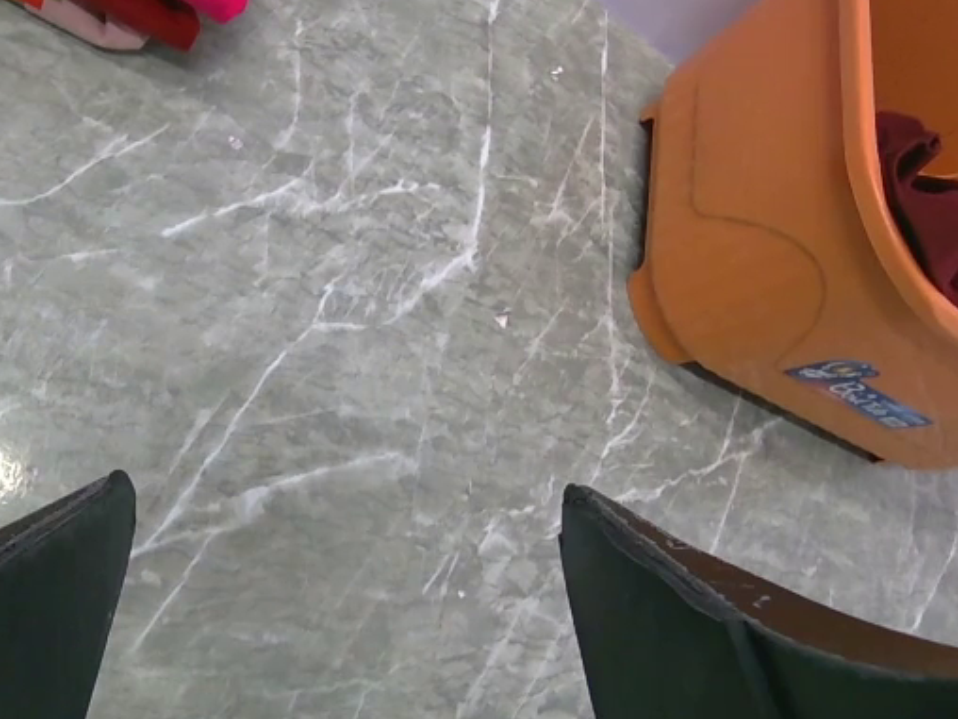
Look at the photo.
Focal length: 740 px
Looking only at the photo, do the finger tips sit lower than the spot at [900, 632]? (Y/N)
N
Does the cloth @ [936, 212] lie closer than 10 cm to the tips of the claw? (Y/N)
N
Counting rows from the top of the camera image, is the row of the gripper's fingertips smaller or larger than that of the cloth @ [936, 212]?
larger
